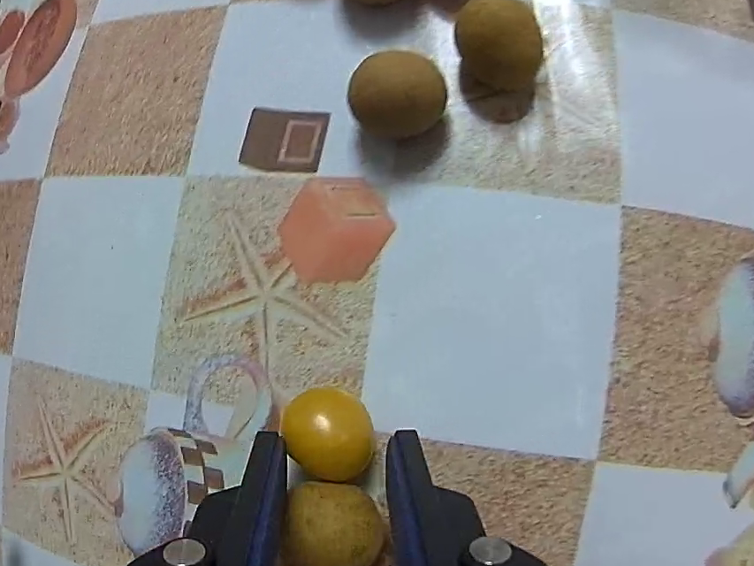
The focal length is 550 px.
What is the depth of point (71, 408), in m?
0.161
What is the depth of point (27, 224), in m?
0.175
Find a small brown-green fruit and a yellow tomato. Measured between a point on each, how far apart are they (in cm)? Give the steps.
Small brown-green fruit: at (332, 530), depth ≈ 11.0 cm
Yellow tomato: at (328, 431), depth ≈ 11.5 cm
Offset in the image plane ≈ 2.1 cm
Depth offset = 11.5 − 11.0 = 0.5 cm
Straight-line distance = √(offset in the image plane² + depth offset²) = √(2.1² + 0.5²) = 2.2 cm
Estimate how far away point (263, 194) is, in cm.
15.1
